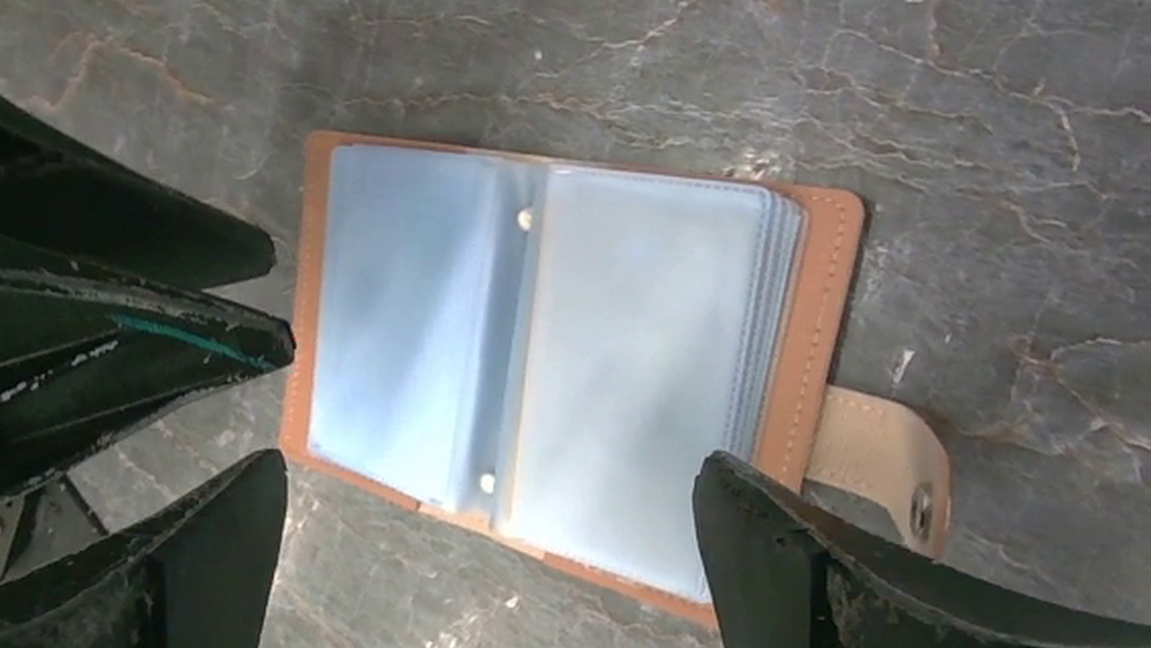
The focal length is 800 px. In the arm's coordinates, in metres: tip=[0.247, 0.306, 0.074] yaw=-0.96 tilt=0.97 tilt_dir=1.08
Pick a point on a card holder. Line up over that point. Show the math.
Card holder: pixel (534, 334)
Where the gripper would land: (607, 437)
Error right in the image ≈ -0.020 m
Error up in the image ≈ 0.025 m
Image right, in the arm's axes = (cos(yaw), sin(yaw)) = (cos(-0.96), sin(-0.96)) = (0.574, -0.819)
Image up, in the arm's axes = (-sin(yaw), cos(yaw)) = (0.819, 0.574)
Move = error right × image right + error up × image up = -0.020 × (0.574, -0.819) + 0.025 × (0.819, 0.574) = (0.009, 0.031) m
New position = tip + move = (0.247, 0.306) + (0.009, 0.031) = (0.256, 0.337) m
Length of the move = √(0.009² + 0.031²) = 0.032 m
Lined up to begin with (within 0.02 m)? 0.032 ≥ 0.02, so no
